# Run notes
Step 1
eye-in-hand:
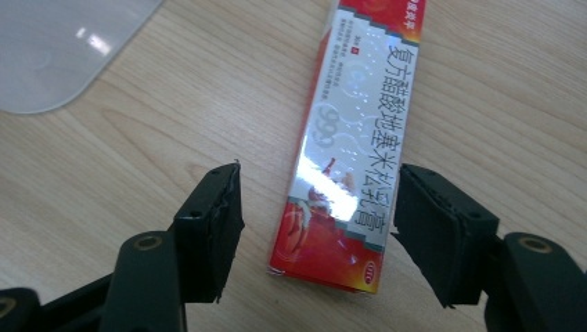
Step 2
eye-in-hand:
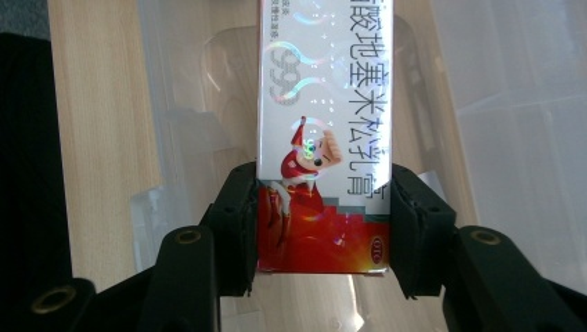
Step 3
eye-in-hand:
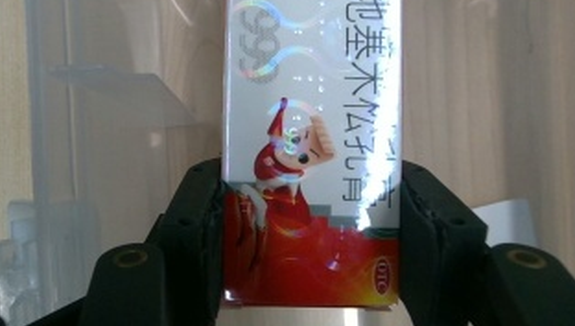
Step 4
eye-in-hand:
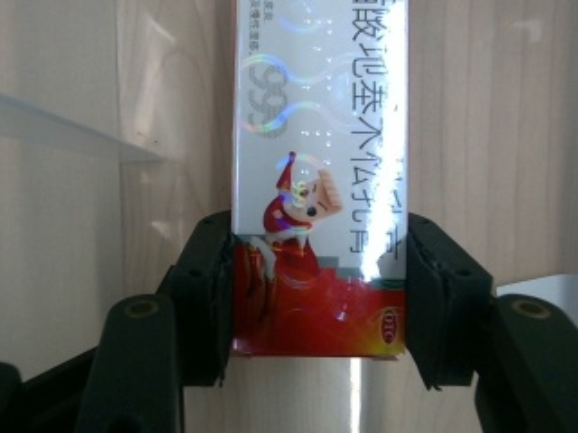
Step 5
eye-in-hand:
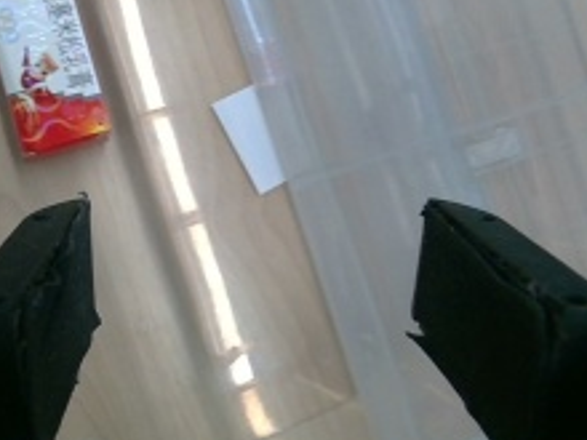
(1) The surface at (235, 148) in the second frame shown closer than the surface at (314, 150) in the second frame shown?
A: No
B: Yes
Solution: A: No
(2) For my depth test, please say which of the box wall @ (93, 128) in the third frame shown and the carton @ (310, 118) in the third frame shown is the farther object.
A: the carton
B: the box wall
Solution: B: the box wall
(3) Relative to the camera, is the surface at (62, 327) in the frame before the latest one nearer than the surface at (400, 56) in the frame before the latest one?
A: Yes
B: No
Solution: B: No
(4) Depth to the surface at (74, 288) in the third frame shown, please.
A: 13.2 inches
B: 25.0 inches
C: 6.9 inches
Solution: C: 6.9 inches
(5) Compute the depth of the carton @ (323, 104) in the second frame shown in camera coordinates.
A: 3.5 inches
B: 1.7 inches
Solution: A: 3.5 inches
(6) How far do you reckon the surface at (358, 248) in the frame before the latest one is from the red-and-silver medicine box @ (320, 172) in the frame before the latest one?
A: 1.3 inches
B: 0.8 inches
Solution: B: 0.8 inches
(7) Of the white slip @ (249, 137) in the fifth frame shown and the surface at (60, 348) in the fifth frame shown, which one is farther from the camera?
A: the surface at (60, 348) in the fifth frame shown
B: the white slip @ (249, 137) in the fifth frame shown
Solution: B: the white slip @ (249, 137) in the fifth frame shown
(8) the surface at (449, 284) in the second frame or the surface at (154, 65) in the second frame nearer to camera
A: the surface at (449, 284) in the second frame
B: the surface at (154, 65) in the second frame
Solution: A: the surface at (449, 284) in the second frame
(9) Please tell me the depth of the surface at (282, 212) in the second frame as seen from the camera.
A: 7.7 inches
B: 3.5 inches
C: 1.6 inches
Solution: B: 3.5 inches
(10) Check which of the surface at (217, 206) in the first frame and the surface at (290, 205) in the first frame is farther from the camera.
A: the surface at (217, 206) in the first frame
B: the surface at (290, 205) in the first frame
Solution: B: the surface at (290, 205) in the first frame
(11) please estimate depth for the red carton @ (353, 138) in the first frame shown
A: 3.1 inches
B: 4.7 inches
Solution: B: 4.7 inches
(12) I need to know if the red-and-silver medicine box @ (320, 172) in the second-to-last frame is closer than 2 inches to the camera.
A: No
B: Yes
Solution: A: No
